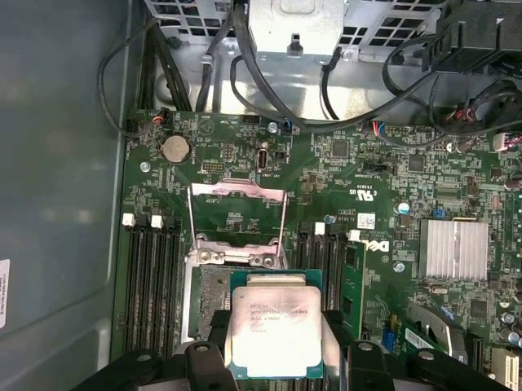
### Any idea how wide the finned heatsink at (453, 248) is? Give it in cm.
4.6 centimetres

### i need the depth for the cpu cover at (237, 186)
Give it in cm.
24.2 centimetres

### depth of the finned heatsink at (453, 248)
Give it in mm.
228 millimetres

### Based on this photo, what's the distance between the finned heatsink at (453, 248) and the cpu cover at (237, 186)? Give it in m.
0.161 metres

